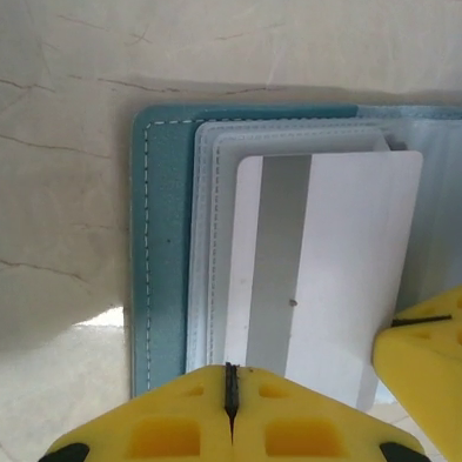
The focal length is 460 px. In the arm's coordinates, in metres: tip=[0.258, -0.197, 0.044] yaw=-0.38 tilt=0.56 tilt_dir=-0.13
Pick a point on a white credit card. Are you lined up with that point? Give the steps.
White credit card: pixel (321, 220)
Going straight down, the gripper lands at: (184, 340)
Offset right in the image ~ 0.036 m
Offset up in the image ~ 0.026 m
Image right, in the arm's axes = (cos(yaw), sin(yaw)) = (cos(-0.38), sin(-0.38)) = (0.929, -0.371)
Image up, in the arm's axes = (-sin(yaw), cos(yaw)) = (0.371, 0.929)
Move = offset right * image right + offset up * image up = 0.036 * (0.929, -0.371) + 0.026 * (0.371, 0.929) = (0.043, 0.011) m
Target = tip + move = (0.258, -0.197) + (0.043, 0.011) = (0.301, -0.186) m
Distance to move = sqrt(0.043**2 + 0.011**2) = 0.044 m
Lined up (within 0.02 m)? 0.044 >= 0.02, so no
